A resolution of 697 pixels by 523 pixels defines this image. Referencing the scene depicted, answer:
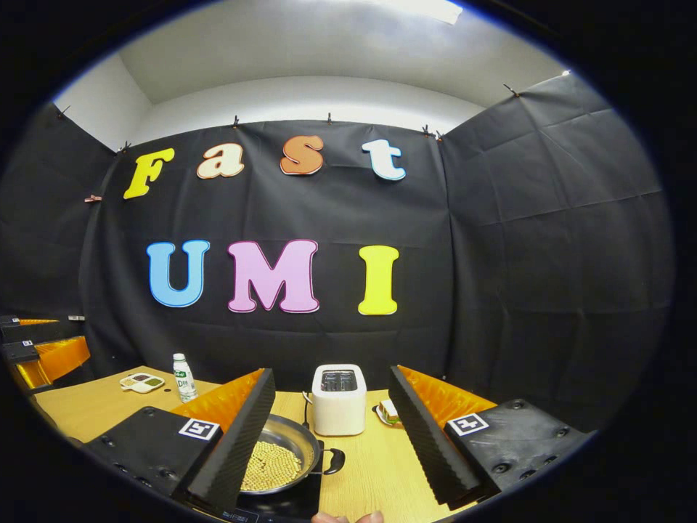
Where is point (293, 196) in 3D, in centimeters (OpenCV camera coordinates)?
(-23.0, -31.7, 94.5)

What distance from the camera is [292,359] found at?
858 mm

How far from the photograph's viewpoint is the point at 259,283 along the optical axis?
877 mm

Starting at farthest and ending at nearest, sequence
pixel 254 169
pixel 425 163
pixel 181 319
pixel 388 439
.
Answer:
pixel 425 163, pixel 254 169, pixel 181 319, pixel 388 439

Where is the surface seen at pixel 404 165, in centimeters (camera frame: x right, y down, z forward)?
(28.5, -54.2, 105.6)

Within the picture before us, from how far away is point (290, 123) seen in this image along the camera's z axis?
100.9 centimetres

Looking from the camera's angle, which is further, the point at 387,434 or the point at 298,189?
the point at 298,189

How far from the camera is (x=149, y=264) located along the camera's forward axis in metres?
0.749

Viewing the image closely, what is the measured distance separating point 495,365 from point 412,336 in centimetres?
40.8

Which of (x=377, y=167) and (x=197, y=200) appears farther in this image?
(x=377, y=167)

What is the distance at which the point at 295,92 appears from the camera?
114.1cm

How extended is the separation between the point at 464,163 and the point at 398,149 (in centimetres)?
34.9

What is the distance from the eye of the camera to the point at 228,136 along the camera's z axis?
36.61 inches

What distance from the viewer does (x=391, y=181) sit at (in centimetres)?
102.8

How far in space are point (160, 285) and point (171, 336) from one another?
257 millimetres

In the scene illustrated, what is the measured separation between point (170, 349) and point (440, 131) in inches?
78.06

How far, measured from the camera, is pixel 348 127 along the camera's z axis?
1.055m
